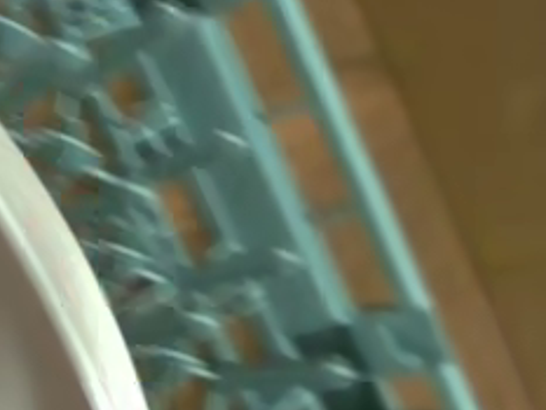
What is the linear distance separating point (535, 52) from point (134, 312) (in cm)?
29.9

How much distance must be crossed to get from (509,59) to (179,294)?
268 millimetres

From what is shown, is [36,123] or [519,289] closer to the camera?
[36,123]

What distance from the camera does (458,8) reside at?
0.499 meters

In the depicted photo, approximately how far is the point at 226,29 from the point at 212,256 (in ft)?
0.353

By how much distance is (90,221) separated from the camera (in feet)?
1.077

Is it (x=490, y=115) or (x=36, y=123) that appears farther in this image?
(x=490, y=115)

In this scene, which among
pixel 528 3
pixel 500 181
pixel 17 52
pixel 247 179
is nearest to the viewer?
pixel 17 52

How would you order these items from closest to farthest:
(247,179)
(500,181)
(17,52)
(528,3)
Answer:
(17,52), (247,179), (528,3), (500,181)

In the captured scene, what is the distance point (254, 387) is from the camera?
1.195 feet

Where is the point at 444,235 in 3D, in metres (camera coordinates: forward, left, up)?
(0.554, -0.117, -0.023)

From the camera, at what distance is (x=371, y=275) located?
0.356 meters

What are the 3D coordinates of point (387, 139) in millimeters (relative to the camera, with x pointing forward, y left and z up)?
(528, -74, 42)

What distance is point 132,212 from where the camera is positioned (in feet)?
1.136

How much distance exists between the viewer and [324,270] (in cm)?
37.1

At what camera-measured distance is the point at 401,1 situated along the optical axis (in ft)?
1.686

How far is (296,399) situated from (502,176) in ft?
0.778

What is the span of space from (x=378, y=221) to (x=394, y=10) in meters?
0.221

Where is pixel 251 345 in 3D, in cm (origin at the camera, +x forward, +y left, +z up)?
(37.3, 1.1, -6.9)

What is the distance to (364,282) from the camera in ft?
1.183

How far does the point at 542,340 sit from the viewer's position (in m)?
0.571

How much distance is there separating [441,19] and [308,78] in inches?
8.01

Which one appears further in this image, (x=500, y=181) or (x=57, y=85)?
(x=500, y=181)
